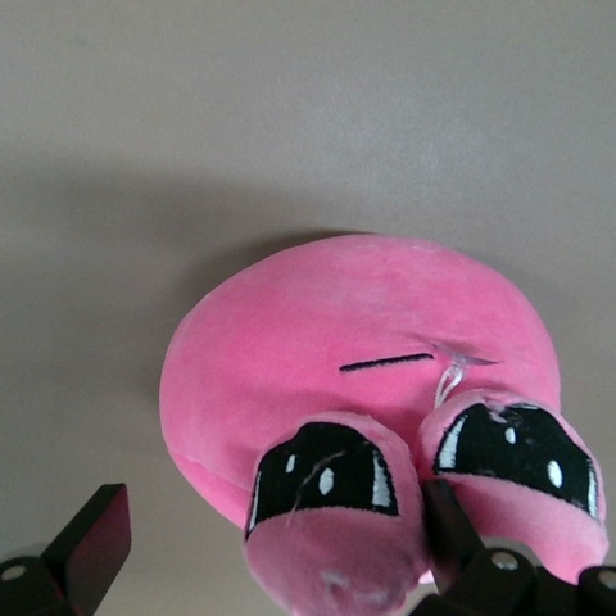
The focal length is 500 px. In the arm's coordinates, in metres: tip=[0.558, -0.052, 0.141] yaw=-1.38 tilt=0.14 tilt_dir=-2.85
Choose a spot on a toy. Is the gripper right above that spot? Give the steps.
Toy: pixel (361, 366)
Spot straight below the gripper: (275, 490)
Gap right in the image: about 0.030 m
Gap up in the image: about 0.036 m
Image right, in the arm's axes = (cos(yaw), sin(yaw)) = (cos(-1.38), sin(-1.38)) = (0.190, -0.982)
Image up, in the arm's axes = (-sin(yaw), cos(yaw)) = (0.982, 0.190)
Move = gap right * image right + gap up * image up = 0.030 * (0.190, -0.982) + 0.036 * (0.982, 0.190) = (0.041, -0.023) m
New position = tip + move = (0.558, -0.052) + (0.041, -0.023) = (0.599, -0.075) m
Length of the move = sqrt(0.041^2 + (-0.023)^2) = 0.047 m
Lined up (within 0.02 m)? 0.047 >= 0.02, so no
